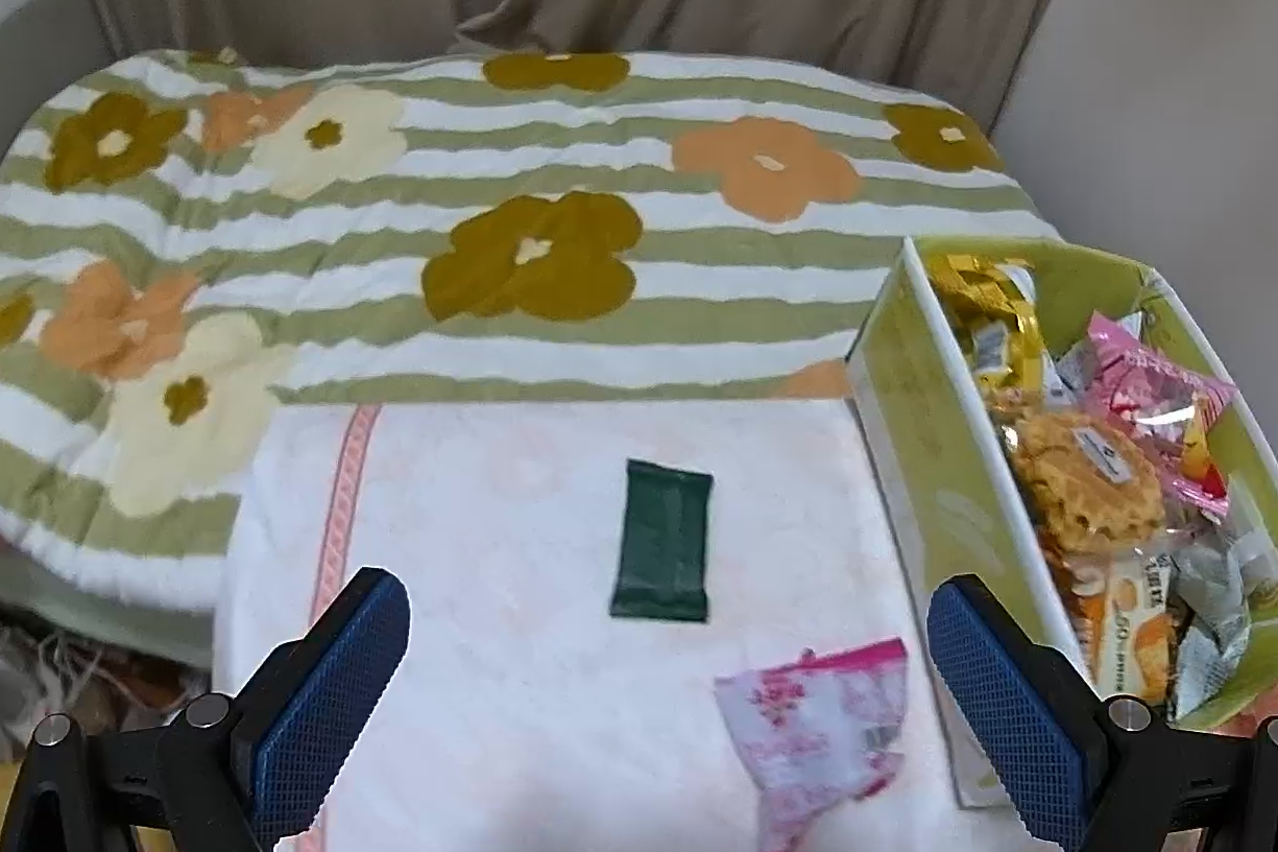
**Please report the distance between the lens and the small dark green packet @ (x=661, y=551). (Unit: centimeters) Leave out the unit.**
35.5

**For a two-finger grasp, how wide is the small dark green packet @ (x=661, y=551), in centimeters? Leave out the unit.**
4.7

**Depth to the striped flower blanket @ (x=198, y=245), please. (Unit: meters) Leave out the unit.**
0.739

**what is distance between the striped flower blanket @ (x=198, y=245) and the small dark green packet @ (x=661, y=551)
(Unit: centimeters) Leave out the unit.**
85.1

